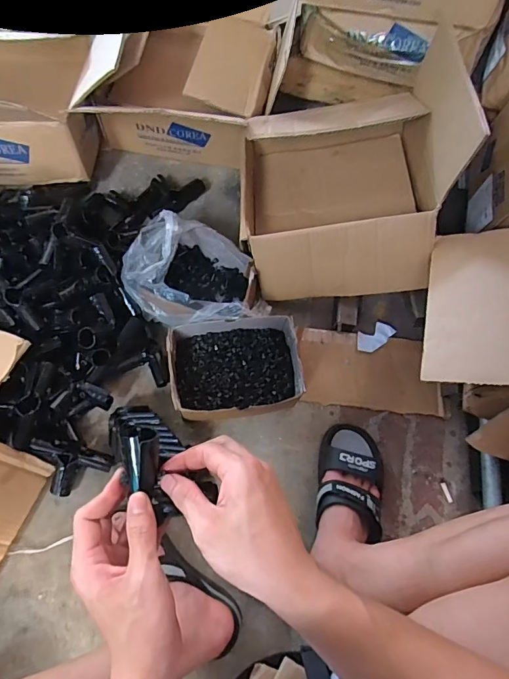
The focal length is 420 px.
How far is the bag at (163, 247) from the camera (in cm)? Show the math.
Edges: (121, 269), (250, 269)
True size ≈ 22.9 cm
Size in the image = 250 - 121 = 129 px
Depth = focal length * true size / size in the image = 420 * 22.9 / 129 = 74.6 cm
